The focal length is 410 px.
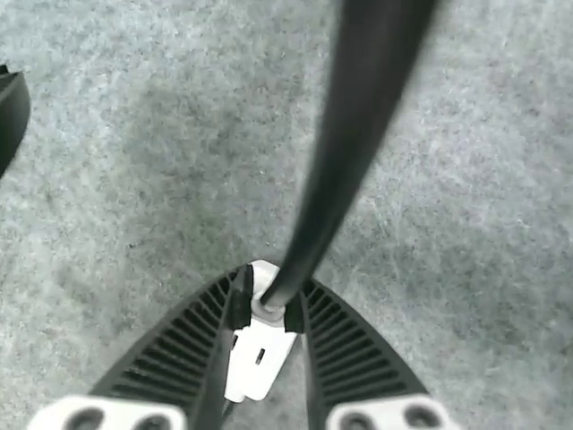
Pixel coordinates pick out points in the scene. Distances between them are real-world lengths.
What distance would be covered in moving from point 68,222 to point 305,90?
14.3cm

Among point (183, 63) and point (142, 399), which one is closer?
point (142, 399)

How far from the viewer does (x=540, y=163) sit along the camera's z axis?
6.49 inches

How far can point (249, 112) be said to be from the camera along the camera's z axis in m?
0.200

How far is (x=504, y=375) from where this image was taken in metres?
0.161

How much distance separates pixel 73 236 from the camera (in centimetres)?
21.7

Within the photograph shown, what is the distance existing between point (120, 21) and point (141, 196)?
0.319ft

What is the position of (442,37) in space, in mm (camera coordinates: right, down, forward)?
(71, -76, 180)

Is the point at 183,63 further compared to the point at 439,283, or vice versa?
the point at 183,63

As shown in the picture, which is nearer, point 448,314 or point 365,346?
point 365,346

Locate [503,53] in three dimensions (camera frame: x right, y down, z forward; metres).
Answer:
(0.094, -0.067, 0.173)

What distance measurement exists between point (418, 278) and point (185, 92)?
14.5 centimetres

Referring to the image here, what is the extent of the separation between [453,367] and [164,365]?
0.415ft

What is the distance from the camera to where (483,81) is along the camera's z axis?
0.570ft

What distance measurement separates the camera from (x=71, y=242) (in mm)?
217

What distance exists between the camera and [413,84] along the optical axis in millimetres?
181

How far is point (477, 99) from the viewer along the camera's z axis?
17.3cm

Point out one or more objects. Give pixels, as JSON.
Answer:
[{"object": "smooth black cable", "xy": [358, 116]}]
